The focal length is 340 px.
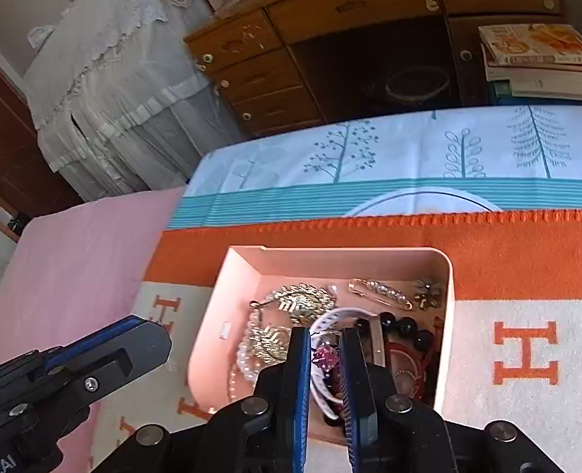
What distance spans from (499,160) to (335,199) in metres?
0.166

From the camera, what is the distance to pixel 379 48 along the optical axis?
104.8 centimetres

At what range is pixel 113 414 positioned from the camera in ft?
1.025

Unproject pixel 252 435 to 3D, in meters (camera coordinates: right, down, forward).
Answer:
(-0.010, 0.047, 0.072)

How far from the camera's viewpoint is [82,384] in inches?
3.60

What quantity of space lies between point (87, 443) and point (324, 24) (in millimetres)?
1195

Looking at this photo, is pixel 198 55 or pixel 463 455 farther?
pixel 198 55

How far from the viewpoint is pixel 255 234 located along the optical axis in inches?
13.99

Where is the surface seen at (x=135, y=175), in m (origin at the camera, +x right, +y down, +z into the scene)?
(-0.819, -0.328, 1.640)

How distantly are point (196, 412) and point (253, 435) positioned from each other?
238 mm

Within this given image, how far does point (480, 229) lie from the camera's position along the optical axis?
0.239 m

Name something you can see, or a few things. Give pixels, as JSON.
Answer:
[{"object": "pink-stone ring", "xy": [323, 355]}]

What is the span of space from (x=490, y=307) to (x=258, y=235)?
0.761ft

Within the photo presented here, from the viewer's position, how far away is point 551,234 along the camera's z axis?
205 mm

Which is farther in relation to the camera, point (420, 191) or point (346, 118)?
point (346, 118)

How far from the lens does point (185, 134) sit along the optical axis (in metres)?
1.337

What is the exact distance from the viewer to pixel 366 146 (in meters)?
0.359
